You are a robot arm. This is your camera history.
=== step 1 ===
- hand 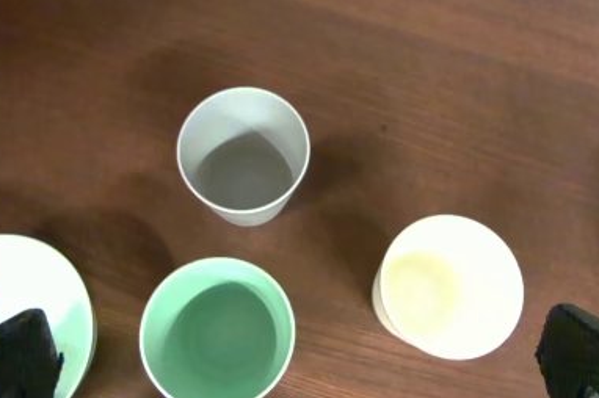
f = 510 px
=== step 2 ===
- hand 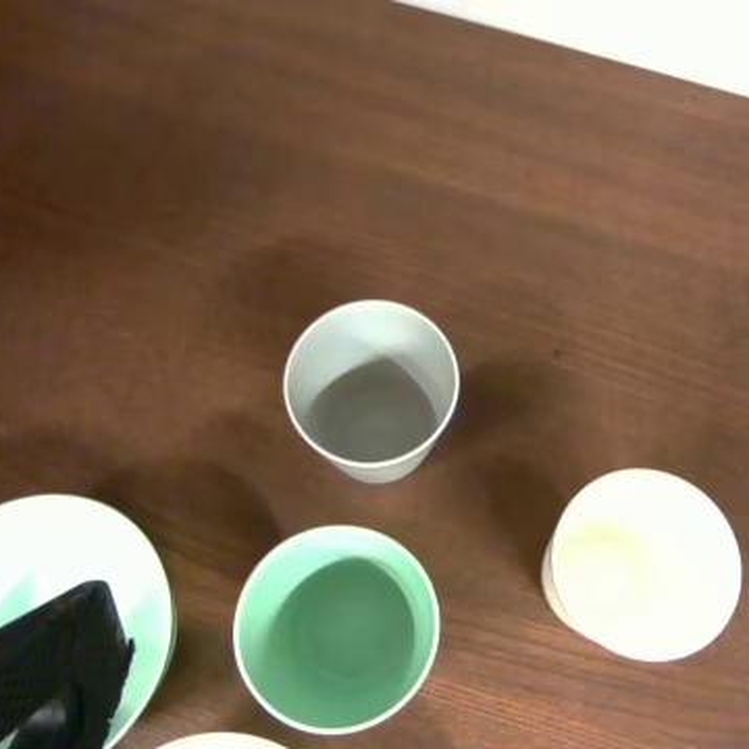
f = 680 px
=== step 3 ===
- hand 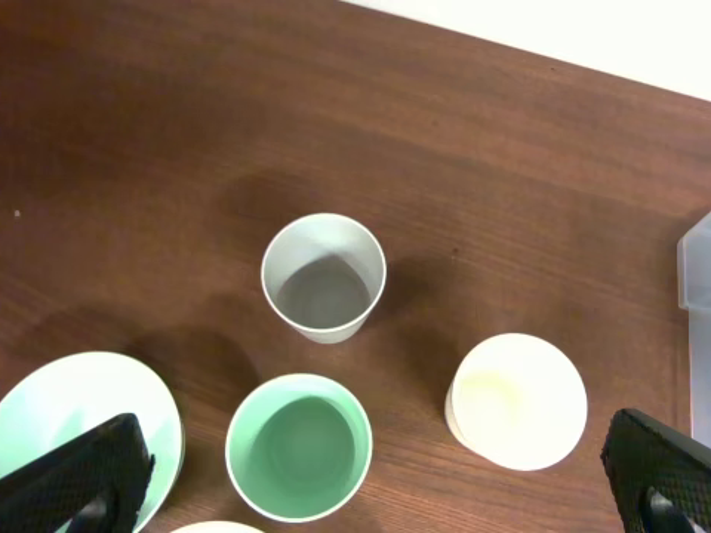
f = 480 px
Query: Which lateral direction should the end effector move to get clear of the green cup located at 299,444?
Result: right
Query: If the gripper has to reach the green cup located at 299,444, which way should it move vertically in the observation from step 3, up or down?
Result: down
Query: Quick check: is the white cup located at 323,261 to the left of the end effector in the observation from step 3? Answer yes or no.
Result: yes
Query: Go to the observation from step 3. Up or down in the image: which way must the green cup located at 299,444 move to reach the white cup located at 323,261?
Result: up
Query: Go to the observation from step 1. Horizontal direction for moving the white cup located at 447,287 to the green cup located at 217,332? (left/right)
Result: left
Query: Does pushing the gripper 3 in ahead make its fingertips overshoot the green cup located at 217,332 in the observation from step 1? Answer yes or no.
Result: no
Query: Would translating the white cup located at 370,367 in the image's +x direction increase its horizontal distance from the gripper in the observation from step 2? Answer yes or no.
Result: no
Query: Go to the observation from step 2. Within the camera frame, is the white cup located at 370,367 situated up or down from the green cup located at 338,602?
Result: up
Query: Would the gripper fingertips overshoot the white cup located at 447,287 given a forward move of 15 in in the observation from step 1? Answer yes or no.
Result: yes
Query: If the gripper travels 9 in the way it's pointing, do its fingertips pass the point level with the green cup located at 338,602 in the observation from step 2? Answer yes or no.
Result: yes
